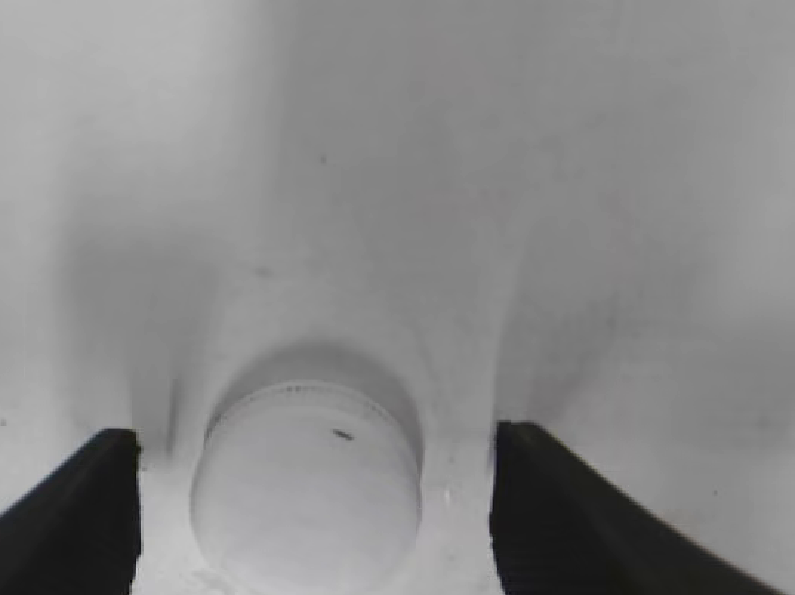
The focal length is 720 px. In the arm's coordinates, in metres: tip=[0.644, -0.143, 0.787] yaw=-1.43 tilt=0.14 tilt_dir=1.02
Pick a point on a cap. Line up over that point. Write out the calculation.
Cap: at (308, 493)
Spot straight below the gripper: (318, 475)
Gap right in the image ≈ -0.002 m
Gap up in the image ≈ -0.004 m
Image right, in the arm's axes = (cos(yaw), sin(yaw)) = (cos(-1.43), sin(-1.43)) = (0.140, -0.990)
Image up, in the arm's axes = (-sin(yaw), cos(yaw)) = (0.990, 0.140)
Move = gap right * image right + gap up * image up = -0.002 * (0.140, -0.990) + (-0.004) * (0.990, 0.140) = (-0.004, 0.001) m
New position = tip + move = (0.644, -0.143) + (-0.004, 0.001) = (0.640, -0.142) m
Distance to move = sqrt((-0.004)^2 + 0.001^2) = 0.004 m
Lined up before moving (within 0.02 m)? 0.004 < 0.02, so yes
